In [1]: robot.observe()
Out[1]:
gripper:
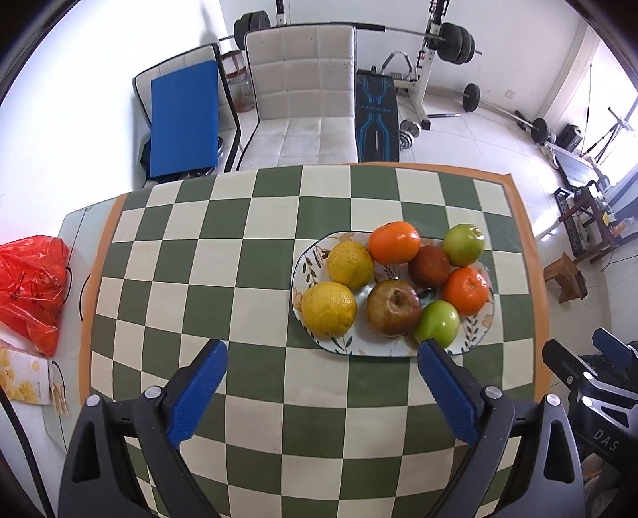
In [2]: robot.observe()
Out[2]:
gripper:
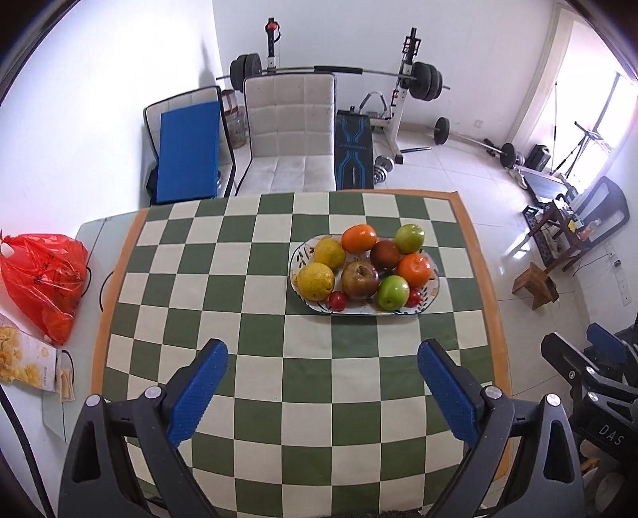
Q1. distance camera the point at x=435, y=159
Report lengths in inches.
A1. approximately 70.3 inches

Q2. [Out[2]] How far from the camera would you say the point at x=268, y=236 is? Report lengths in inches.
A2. approximately 19.0 inches

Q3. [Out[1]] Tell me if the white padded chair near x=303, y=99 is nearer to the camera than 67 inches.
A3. yep

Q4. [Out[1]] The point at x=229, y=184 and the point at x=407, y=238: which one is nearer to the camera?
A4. the point at x=407, y=238

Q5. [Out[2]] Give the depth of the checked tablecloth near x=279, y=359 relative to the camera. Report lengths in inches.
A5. approximately 14.6 inches

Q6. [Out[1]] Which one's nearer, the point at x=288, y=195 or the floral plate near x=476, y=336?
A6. the floral plate near x=476, y=336

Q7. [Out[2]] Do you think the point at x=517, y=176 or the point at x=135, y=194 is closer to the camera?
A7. the point at x=135, y=194

